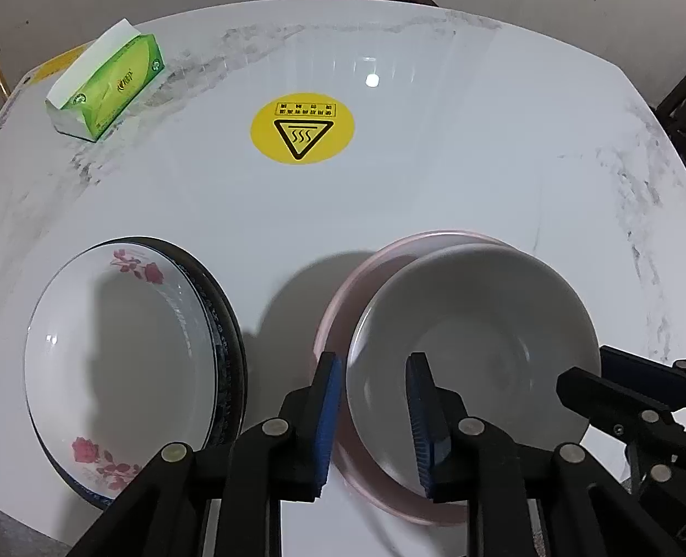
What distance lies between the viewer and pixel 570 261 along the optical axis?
0.875ft

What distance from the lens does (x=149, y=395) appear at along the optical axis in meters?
0.199

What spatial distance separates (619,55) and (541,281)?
1823 mm

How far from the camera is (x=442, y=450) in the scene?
7.1 cm

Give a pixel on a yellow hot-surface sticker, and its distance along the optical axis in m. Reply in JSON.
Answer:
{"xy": [301, 128], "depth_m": 0.295}

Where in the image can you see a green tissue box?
(109, 84)

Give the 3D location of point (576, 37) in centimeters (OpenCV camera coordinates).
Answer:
(97.0, -104.9, 91.0)

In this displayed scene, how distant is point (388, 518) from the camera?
0.189 metres

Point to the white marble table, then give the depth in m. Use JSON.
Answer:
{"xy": [486, 166], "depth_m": 0.296}

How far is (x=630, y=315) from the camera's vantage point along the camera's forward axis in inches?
9.93

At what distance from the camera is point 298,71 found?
12.88 inches

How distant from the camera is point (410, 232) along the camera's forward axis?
0.864ft

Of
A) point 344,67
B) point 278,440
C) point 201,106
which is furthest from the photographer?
point 344,67

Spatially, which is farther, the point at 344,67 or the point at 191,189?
the point at 344,67

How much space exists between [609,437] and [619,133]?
44.2 cm

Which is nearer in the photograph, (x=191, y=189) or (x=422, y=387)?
(x=422, y=387)

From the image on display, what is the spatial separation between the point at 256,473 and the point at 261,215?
0.223m

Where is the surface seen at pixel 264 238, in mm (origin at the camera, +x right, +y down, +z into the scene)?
(-60, -30, 254)

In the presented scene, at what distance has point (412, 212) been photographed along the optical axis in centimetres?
27.0

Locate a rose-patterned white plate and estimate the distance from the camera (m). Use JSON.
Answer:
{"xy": [118, 342], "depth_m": 0.207}

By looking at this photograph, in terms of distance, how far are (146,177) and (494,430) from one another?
32.5 cm

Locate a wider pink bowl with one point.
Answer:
[350,285]

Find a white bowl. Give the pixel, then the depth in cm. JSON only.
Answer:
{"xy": [475, 332], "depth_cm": 15.6}
